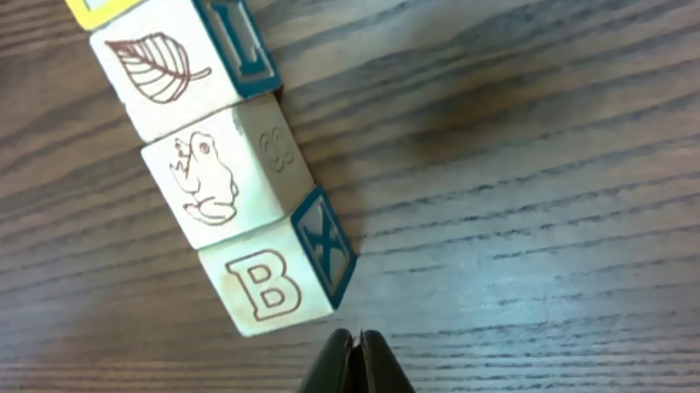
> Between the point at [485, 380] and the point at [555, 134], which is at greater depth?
The point at [485, 380].
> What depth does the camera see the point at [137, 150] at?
15.6 cm.
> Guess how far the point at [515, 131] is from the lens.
12.7 cm.
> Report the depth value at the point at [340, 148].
14.0 cm.
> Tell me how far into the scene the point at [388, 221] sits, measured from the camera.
14.5 cm.
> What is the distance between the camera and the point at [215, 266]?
12.5 cm.
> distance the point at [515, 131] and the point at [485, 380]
8.5 cm.
